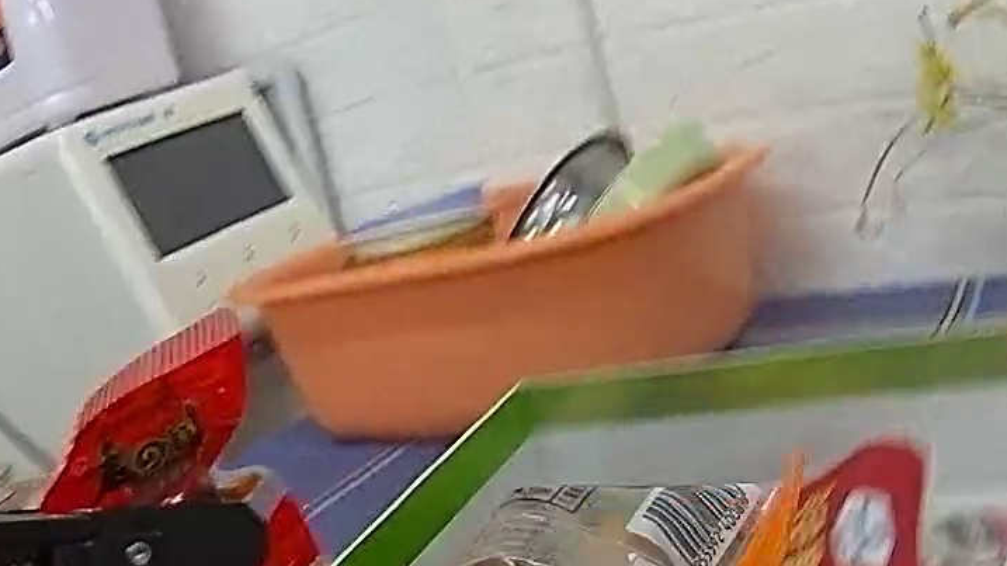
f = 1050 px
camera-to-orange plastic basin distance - 59.7 centimetres.
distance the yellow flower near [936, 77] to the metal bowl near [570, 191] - 22.5 centimetres.
